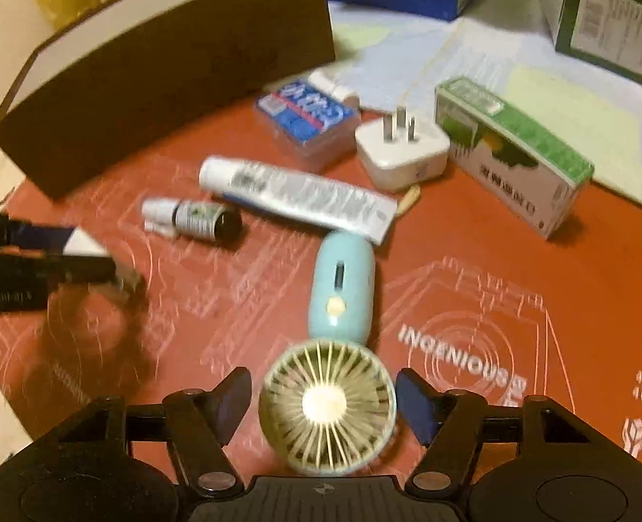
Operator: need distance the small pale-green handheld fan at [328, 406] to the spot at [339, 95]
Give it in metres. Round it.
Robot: 0.24
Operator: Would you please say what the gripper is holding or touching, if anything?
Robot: Nothing clearly gripped; its jaws are open
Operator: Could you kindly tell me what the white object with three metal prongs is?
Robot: A plug adapter or charger
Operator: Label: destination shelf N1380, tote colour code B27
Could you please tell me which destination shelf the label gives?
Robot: N1380
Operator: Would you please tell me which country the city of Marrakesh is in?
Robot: Marrakesh is in Morocco.
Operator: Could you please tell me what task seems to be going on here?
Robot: The gripper seems to be lining up to pick up a small handheld fan from a cluttered table.
